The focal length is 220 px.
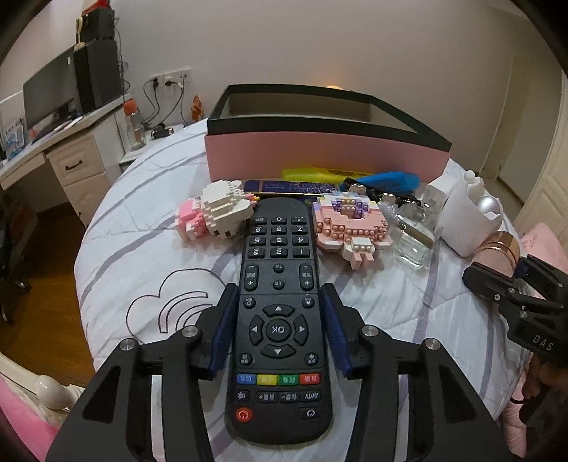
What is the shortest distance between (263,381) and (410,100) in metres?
1.929

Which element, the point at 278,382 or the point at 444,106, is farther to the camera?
the point at 444,106

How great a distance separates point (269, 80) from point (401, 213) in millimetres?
1258

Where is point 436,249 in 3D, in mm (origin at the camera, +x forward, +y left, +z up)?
(150, -133, -13)

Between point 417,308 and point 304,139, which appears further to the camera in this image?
point 304,139

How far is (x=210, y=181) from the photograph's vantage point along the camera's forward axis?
0.196 meters

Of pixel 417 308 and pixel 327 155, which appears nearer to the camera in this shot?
pixel 417 308

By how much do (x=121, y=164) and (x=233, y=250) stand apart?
105.5 centimetres

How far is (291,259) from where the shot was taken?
122mm

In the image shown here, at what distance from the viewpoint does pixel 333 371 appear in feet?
0.293

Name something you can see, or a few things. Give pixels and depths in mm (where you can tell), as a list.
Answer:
- desk (52,149)
- black remote control (279,284): 110 mm

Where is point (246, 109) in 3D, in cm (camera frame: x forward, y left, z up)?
(33.8, 5.6, 21.8)

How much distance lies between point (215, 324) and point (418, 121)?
344 mm

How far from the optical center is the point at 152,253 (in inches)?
5.29

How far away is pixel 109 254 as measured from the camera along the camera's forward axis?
13.0 centimetres

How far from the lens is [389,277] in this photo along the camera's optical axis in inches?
5.13

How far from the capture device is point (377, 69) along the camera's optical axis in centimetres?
105.8

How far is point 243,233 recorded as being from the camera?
14.9cm
